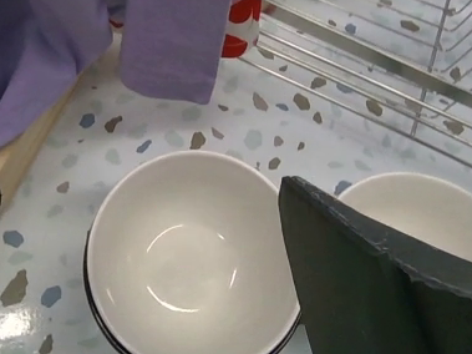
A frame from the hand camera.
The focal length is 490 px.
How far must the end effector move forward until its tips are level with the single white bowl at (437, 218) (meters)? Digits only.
0.078

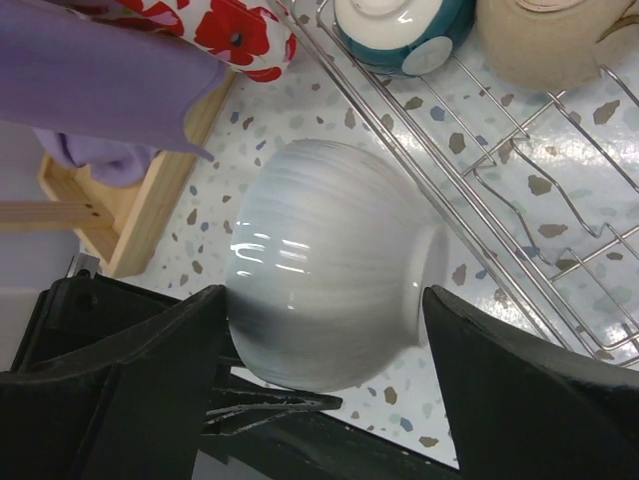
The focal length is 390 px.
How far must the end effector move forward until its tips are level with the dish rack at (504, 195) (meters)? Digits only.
0.167

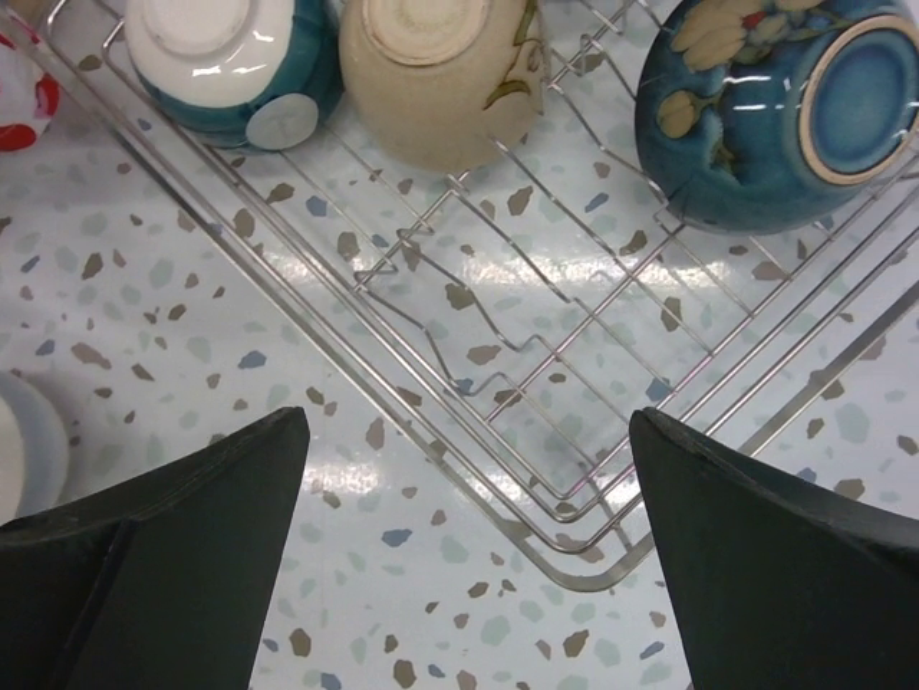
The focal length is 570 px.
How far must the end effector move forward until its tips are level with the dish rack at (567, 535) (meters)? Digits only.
0.055

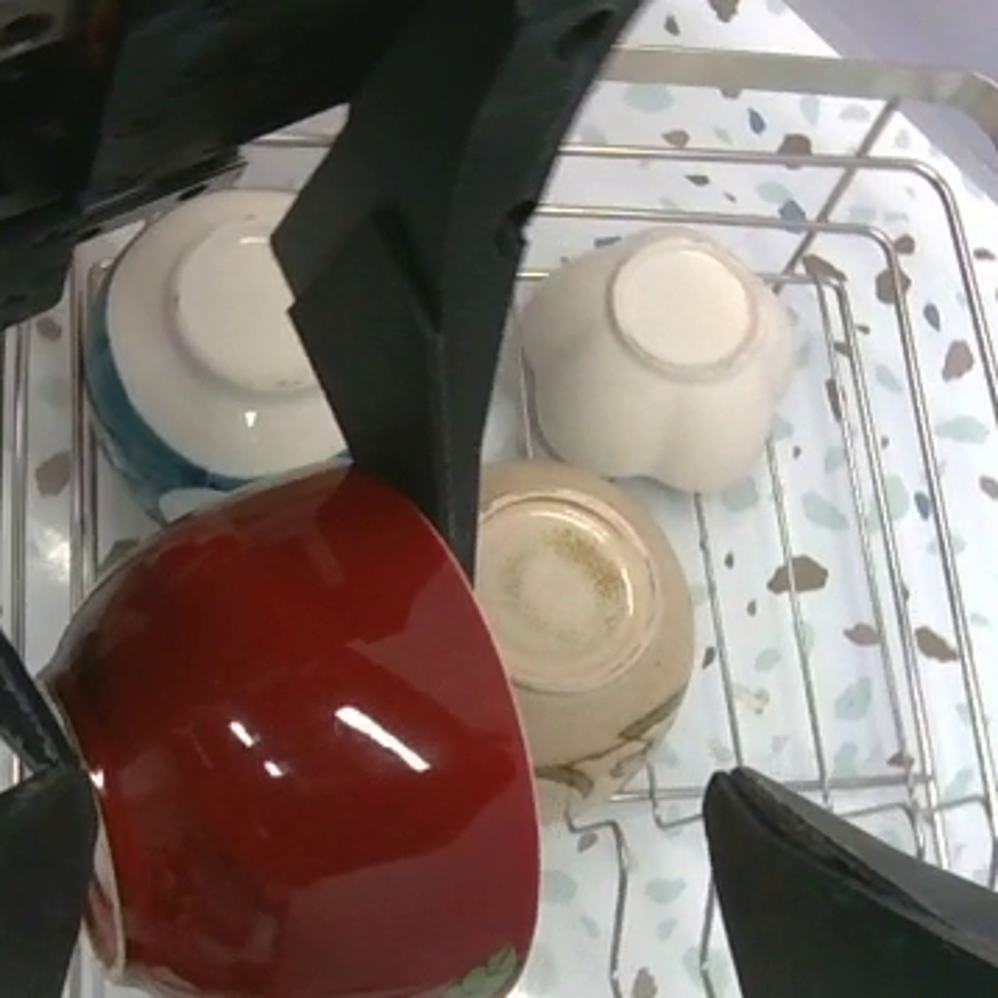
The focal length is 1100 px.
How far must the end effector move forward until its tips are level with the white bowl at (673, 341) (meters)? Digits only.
0.224

